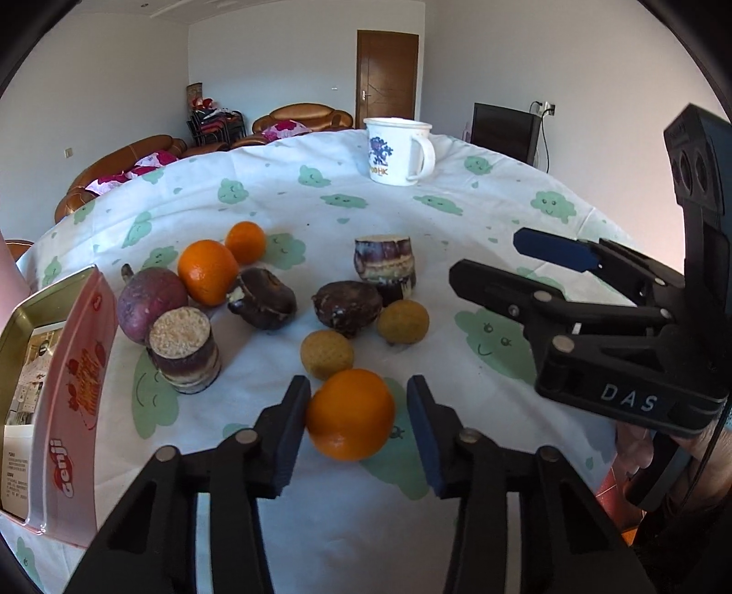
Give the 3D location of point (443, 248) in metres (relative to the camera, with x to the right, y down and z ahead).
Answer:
(0.076, -0.058, 0.238)

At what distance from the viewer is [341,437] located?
9.3 cm

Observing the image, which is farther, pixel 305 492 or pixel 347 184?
pixel 347 184

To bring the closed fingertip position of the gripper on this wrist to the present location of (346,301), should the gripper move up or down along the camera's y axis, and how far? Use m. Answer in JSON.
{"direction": "up", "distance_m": 0.041}

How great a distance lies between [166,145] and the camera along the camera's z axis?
7.418 ft

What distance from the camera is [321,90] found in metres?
3.03

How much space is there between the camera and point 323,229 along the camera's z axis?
0.26m

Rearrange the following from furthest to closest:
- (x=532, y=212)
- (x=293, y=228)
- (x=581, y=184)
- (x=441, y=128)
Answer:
(x=441, y=128) > (x=581, y=184) > (x=532, y=212) > (x=293, y=228)

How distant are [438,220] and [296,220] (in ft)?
0.49

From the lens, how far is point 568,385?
0.203ft

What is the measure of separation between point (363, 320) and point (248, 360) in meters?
0.07

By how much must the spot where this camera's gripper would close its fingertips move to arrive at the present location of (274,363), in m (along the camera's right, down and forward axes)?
(-0.045, -0.007, 0.017)

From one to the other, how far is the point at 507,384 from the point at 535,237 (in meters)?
0.09

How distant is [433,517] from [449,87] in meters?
3.60

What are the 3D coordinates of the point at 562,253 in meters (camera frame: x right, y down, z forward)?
(0.124, -0.036, 0.134)

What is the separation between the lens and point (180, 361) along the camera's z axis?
11.1cm

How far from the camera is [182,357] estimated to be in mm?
110

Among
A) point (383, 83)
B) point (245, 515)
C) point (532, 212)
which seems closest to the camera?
point (245, 515)

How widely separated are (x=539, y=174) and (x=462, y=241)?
0.24 m

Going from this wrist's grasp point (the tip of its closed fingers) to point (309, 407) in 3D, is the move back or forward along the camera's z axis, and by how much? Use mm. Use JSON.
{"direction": "back", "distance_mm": 27}

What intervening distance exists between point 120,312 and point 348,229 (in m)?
0.20

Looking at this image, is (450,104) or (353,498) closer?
(353,498)

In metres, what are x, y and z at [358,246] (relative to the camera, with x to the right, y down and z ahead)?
(0.000, -0.041, 0.173)

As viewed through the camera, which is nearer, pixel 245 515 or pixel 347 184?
pixel 245 515

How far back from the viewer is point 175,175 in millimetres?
312

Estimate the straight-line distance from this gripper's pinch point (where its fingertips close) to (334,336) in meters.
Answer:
0.03

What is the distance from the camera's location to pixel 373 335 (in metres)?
0.16
